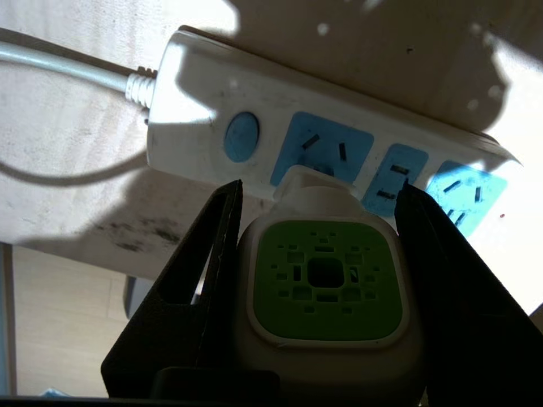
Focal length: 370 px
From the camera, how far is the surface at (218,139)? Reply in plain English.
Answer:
Along the camera's viewing axis, the surface at (218,139) is 16.1 cm out.
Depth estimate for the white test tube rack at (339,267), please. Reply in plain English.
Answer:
I can't see the white test tube rack here.
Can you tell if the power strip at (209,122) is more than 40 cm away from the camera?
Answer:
no
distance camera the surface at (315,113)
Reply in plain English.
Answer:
Seen from the camera, the surface at (315,113) lies at a depth of 15.6 cm.
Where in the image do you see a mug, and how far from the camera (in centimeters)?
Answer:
I don't see any mug in this image.
